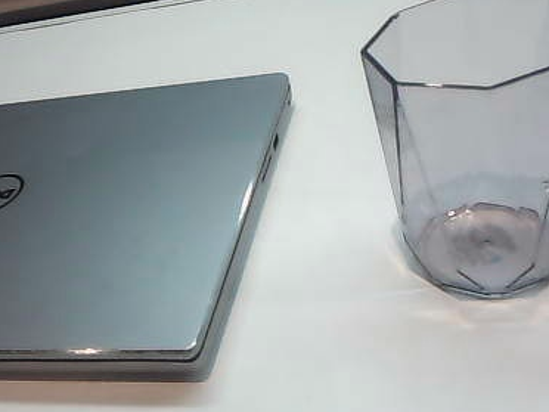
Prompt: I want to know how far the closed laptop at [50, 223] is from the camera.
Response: About 13.8 inches.

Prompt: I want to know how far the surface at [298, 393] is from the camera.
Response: About 10.2 inches.

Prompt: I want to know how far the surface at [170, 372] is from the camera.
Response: About 11.0 inches.

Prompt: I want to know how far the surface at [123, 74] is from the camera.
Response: About 21.1 inches.

